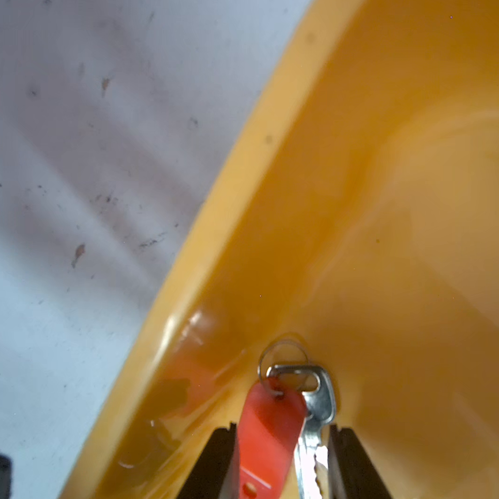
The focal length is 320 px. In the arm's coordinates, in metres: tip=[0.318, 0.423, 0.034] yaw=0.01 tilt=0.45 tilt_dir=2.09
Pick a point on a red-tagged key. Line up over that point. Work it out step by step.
Red-tagged key: at (271, 421)
Spot straight below the gripper: (298, 429)
Gap right in the image ≈ -0.008 m
Gap up in the image ≈ 0.002 m
Image right, in the arm's axes = (cos(yaw), sin(yaw)) = (cos(0.01), sin(0.01)) = (1.000, 0.010)
Image up, in the arm's axes = (-sin(yaw), cos(yaw)) = (-0.010, 1.000)
Move = gap right × image right + gap up × image up = -0.008 × (1.000, 0.010) + 0.002 × (-0.010, 1.000) = (-0.008, 0.002) m
New position = tip + move = (0.318, 0.423) + (-0.008, 0.002) = (0.310, 0.425) m
Length of the move = √((-0.008)² + 0.002²) = 0.008 m
Already lined up (within 0.02 m)? 0.008 < 0.02, so yes
